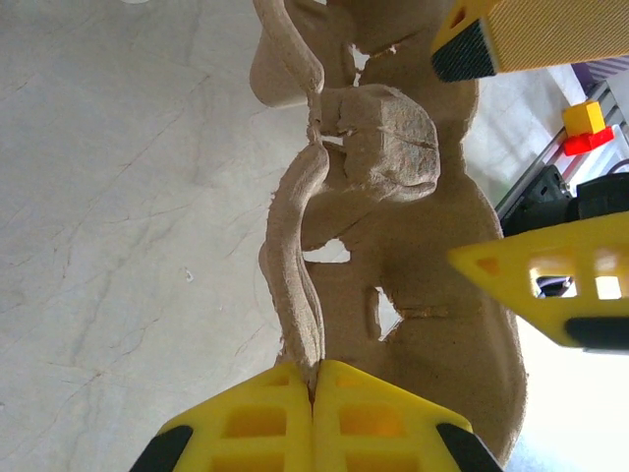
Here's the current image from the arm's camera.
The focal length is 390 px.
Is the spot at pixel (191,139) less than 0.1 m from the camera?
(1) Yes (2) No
2
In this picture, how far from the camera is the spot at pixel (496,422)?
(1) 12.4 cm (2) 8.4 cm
1
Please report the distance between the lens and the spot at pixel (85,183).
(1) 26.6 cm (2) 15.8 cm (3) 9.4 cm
1
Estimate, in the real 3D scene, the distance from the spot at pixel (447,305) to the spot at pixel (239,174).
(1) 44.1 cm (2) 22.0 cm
2
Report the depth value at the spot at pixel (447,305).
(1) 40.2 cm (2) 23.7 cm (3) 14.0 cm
3
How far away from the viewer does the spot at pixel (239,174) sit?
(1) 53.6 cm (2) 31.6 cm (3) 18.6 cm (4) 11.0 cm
2
